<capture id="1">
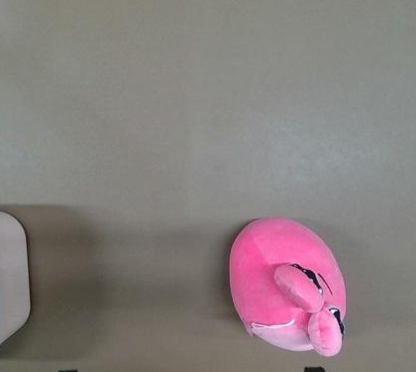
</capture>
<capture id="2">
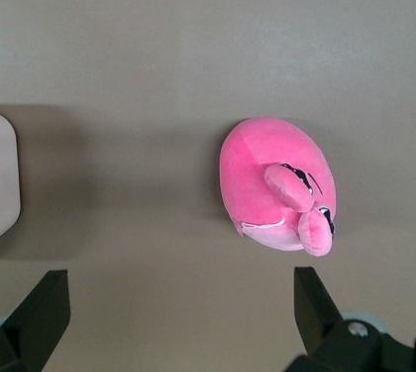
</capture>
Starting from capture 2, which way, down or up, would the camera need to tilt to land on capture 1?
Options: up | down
up
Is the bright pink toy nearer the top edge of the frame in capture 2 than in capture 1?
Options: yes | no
yes
